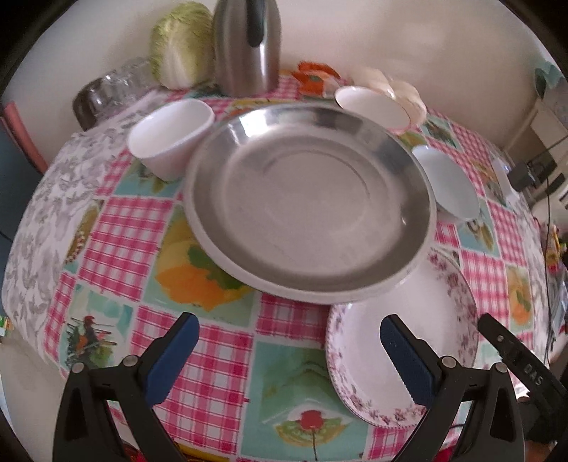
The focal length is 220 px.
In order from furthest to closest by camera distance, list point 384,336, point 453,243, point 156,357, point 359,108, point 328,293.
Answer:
point 359,108 → point 453,243 → point 328,293 → point 384,336 → point 156,357

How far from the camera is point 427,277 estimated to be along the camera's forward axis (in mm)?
223

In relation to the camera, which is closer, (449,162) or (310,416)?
(310,416)

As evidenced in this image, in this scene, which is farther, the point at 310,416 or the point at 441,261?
the point at 441,261

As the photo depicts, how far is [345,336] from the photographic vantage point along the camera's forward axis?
0.609 ft

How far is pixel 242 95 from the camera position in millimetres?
335

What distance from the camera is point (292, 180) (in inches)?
9.24

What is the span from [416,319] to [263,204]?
21.1 cm

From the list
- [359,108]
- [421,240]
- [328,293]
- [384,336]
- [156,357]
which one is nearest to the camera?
[156,357]

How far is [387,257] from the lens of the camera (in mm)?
200

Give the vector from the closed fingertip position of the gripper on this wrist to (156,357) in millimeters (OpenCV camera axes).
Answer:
(-48, 4, -69)

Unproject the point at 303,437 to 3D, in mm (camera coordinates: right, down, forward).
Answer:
(16, 185, 157)

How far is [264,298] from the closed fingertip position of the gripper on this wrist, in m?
0.084

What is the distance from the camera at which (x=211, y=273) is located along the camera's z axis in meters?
0.215

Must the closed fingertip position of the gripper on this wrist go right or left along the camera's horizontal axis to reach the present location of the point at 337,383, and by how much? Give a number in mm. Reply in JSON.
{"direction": "right", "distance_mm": 42}

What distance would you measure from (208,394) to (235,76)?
1.584ft

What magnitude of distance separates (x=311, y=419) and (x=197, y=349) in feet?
0.431

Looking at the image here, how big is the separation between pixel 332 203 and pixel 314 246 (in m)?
0.056

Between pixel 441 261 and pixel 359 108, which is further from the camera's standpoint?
pixel 359 108

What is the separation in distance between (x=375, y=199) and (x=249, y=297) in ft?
0.581

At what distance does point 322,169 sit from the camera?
0.800 ft

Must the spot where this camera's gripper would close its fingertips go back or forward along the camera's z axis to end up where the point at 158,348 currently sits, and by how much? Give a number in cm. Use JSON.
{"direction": "back", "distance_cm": 6.4}

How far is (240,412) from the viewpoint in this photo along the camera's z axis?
163 millimetres

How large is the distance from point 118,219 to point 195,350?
0.673 feet

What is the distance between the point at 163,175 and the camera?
0.242 m

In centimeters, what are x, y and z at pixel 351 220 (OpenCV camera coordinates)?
(6.8, -3.2, 22.4)

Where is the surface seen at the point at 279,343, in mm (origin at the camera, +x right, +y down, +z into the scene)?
(-8, 88, 194)
